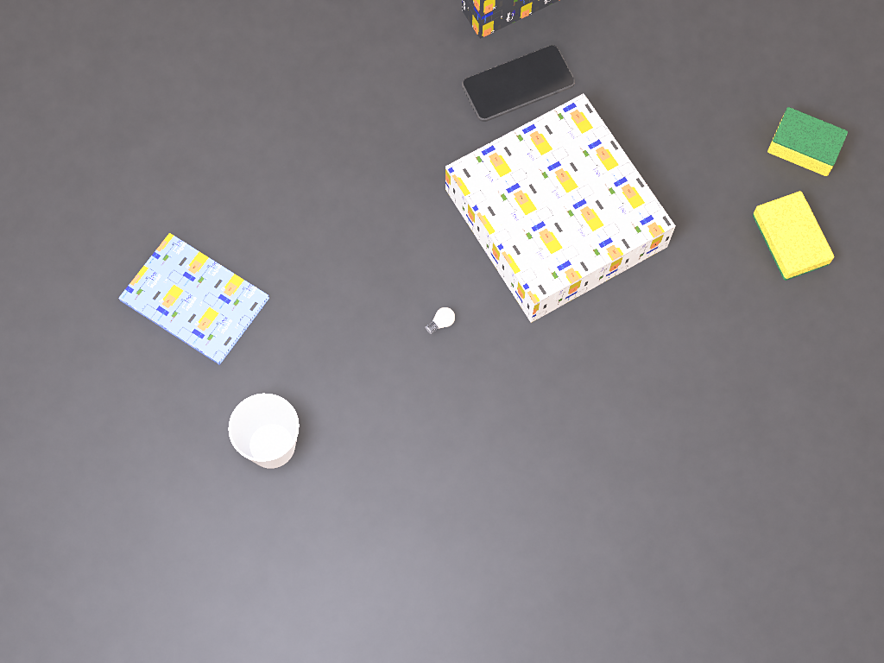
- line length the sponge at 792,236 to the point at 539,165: 0.37 m
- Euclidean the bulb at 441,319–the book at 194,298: 0.35 m
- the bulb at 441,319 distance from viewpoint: 1.96 m
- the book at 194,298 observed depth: 1.98 m
